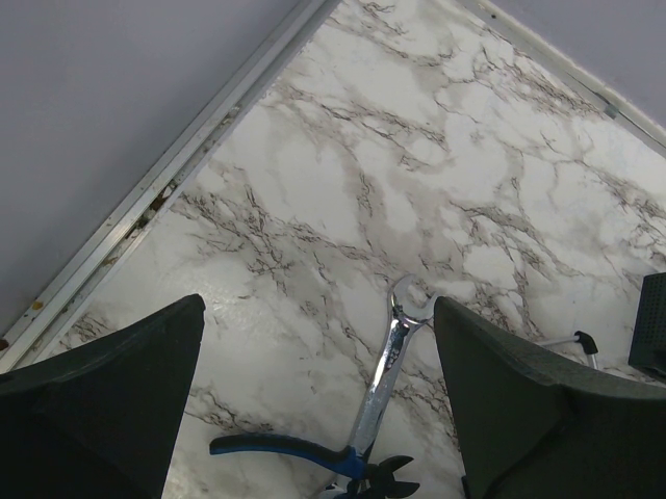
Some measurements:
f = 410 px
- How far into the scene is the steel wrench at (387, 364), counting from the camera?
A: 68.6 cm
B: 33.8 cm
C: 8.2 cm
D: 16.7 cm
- B
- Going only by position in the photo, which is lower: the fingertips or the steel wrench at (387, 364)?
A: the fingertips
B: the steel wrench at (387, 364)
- B
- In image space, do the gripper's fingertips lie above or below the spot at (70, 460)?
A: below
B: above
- B
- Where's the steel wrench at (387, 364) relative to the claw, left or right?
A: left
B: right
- B
